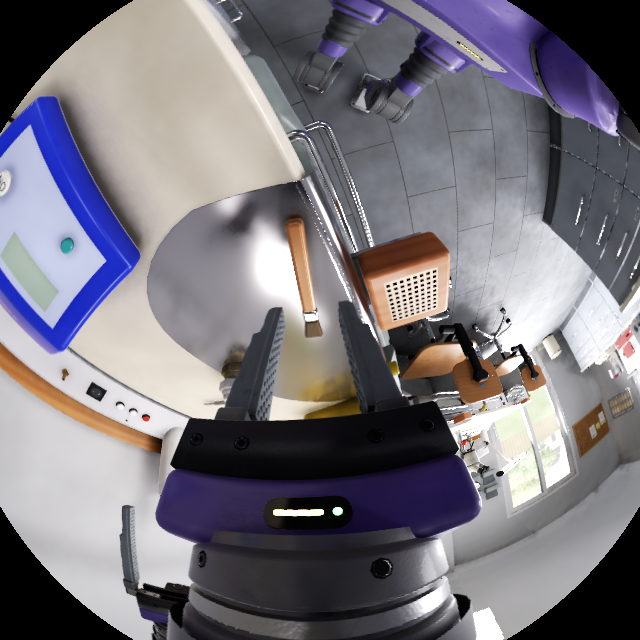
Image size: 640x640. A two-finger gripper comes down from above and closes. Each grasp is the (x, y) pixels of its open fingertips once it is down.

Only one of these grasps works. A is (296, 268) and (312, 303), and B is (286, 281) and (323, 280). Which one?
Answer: B

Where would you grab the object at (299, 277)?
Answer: [[287, 289], [324, 284]]

